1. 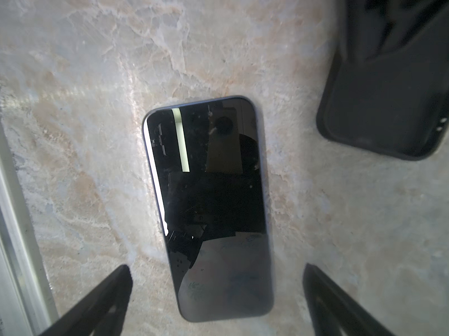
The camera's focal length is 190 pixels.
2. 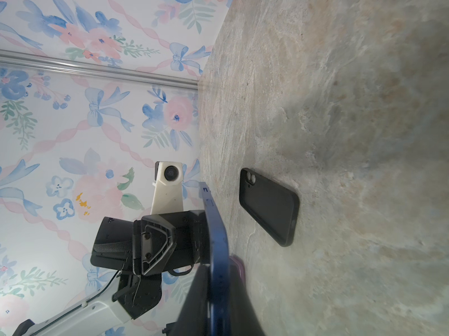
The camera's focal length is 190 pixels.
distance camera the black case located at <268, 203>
30.3 centimetres, roughly.

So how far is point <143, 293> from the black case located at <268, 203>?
It comes to 24.9 centimetres.

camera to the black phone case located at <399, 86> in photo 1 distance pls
11.9 centimetres, roughly.

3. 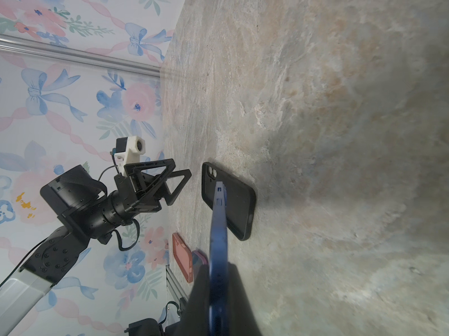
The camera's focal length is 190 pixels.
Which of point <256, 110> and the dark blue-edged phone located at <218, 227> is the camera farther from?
Point <256, 110>, it's more distant.

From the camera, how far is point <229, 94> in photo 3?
29.6 centimetres.

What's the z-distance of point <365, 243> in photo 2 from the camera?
Around 17.1 centimetres.

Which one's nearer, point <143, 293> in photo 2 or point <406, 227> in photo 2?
Point <406, 227> in photo 2 is closest.

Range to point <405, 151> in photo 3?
Roughly 12.1 centimetres.

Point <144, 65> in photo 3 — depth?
Looks like 72.7 centimetres.

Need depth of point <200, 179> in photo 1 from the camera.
About 12.8 centimetres from the camera.

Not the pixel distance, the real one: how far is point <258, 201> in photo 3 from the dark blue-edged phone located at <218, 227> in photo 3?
About 15.6 centimetres.

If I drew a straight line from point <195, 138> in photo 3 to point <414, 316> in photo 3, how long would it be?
About 39.2 centimetres, straight-line.

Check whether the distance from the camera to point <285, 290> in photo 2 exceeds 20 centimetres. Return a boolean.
True

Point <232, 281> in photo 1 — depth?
Roughly 14.3 centimetres.

